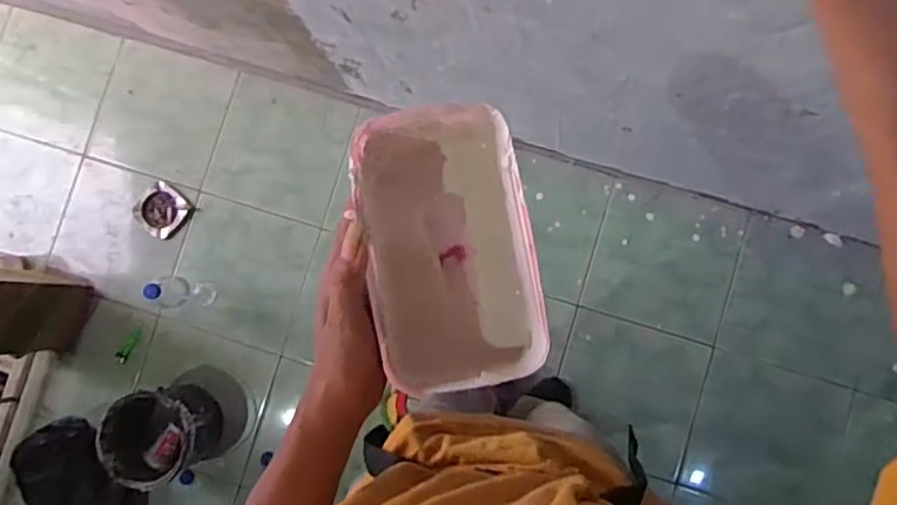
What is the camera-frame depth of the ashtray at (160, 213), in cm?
152.3
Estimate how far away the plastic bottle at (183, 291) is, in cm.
139.1
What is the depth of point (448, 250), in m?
0.44
